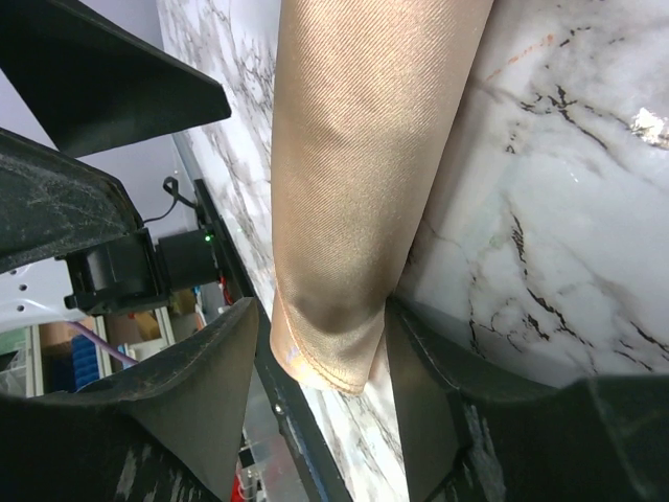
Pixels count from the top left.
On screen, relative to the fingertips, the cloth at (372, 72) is higher.
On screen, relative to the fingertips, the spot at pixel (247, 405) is lower.
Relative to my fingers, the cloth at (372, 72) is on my right.
